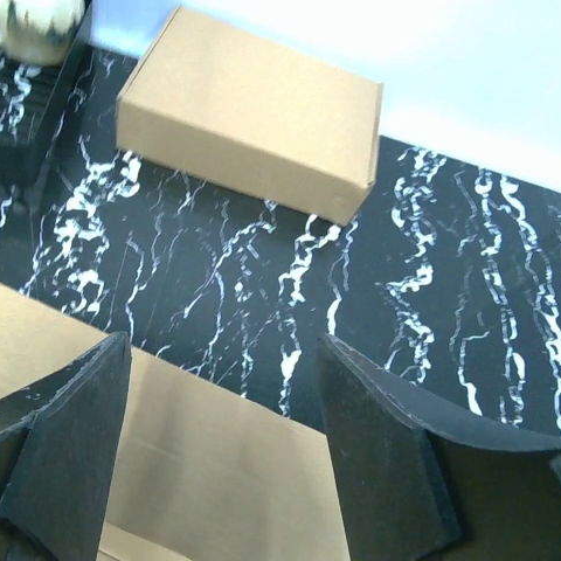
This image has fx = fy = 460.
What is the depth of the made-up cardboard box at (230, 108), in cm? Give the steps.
Actual size ≈ 25.9 cm
Edge pixels: (134, 70), (375, 165)
Size in pixels = √((375 - 134)² + (165 - 70)²) = 259 px
Depth = focal length × actual size / size in pixels = 460 × 25.9 / 259 = 46.0 cm
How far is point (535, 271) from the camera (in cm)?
52.3
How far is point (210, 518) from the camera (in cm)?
16.3
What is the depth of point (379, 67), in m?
0.55
